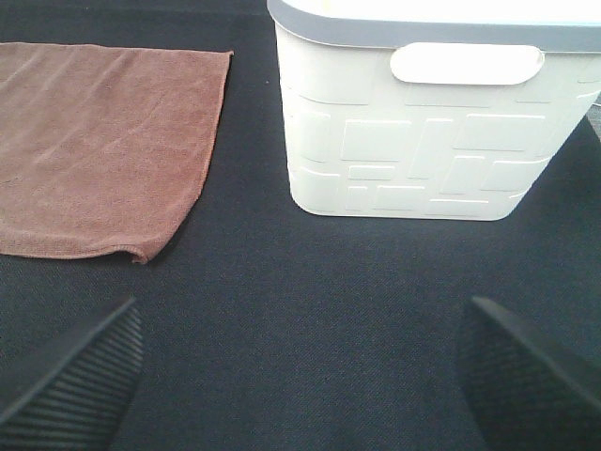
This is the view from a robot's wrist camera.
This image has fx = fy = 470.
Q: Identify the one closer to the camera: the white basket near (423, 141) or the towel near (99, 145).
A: The white basket.
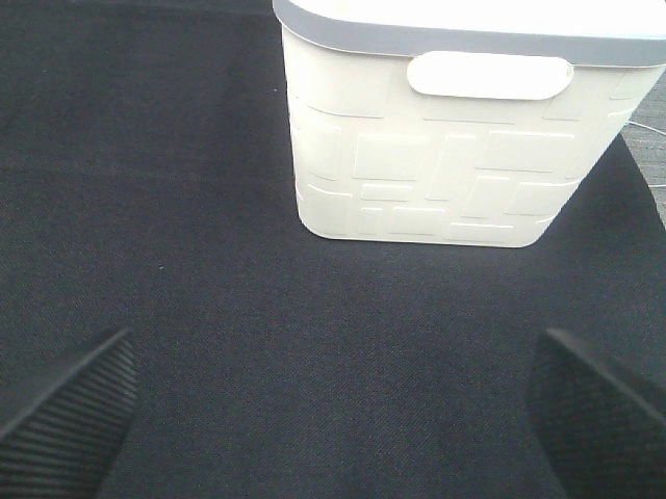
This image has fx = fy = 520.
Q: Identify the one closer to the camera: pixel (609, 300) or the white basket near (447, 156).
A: The white basket near (447, 156).
